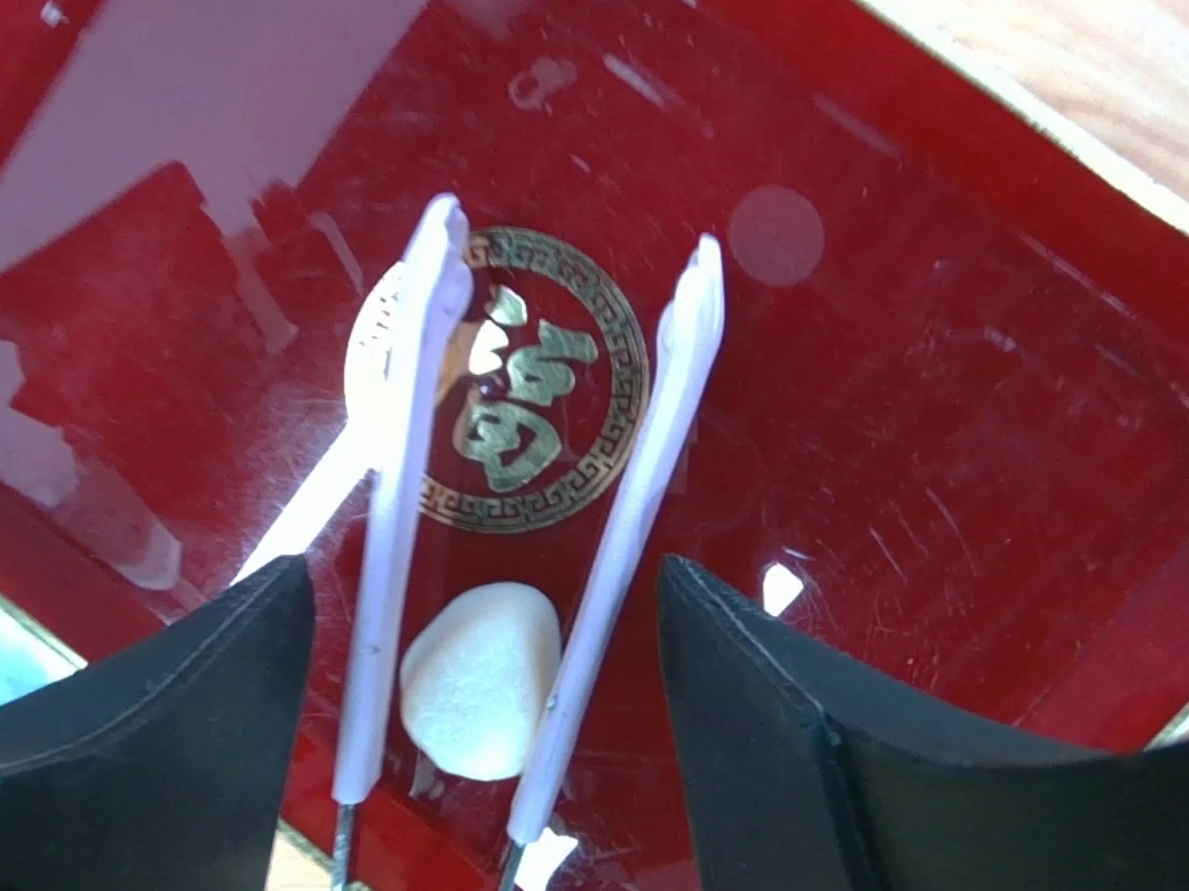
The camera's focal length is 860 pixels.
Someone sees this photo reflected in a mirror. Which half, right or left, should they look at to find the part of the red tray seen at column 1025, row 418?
Left

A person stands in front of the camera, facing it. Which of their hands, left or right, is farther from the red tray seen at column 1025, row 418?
Right

